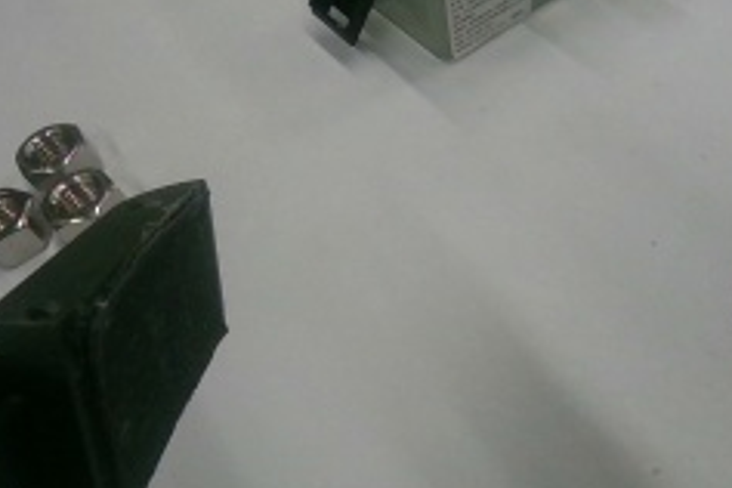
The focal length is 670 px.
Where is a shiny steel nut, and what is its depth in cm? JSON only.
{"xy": [54, 152], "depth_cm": 20.6}
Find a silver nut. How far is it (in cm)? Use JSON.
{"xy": [4, 230], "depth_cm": 19.0}
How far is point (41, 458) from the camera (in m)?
0.07
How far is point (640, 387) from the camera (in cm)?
15.4
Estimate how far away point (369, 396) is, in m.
0.16
